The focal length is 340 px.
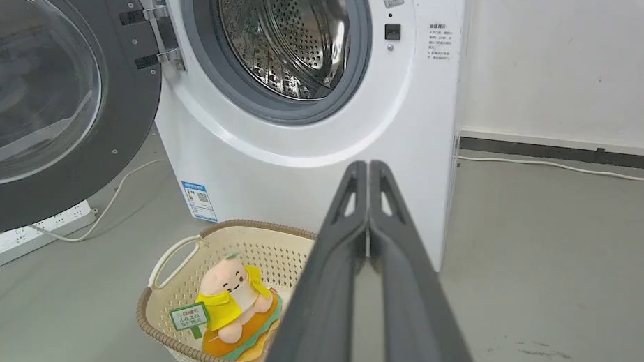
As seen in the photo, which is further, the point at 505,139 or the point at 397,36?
the point at 505,139

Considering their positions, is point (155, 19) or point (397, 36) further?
point (155, 19)

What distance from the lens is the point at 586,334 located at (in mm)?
558

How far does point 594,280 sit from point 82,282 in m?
1.082

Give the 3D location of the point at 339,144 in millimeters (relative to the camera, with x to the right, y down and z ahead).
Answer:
(31, -66, 604)

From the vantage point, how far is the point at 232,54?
26.66 inches

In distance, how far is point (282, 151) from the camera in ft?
2.195

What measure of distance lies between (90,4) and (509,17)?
35.32 inches

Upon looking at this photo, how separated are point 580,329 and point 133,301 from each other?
33.61 inches

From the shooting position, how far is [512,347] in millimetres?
566

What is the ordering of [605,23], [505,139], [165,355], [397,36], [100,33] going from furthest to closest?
1. [505,139]
2. [605,23]
3. [165,355]
4. [100,33]
5. [397,36]

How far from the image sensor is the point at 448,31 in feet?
1.348

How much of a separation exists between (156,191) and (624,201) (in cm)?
129.9

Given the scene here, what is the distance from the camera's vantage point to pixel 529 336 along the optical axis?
57.3cm

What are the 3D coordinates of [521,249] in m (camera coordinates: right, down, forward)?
(0.439, 0.152, 0.725)

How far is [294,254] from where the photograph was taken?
2.178 ft

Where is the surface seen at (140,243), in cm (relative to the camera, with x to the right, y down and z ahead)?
(-44.1, 15.1, 90.2)

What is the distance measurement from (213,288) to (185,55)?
0.413 metres

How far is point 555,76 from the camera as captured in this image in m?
0.838

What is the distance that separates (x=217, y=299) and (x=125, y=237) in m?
0.503

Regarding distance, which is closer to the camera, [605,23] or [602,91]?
[605,23]

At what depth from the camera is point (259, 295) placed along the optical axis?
60.3 centimetres

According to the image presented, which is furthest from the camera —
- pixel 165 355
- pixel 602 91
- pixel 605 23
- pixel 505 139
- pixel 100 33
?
pixel 505 139
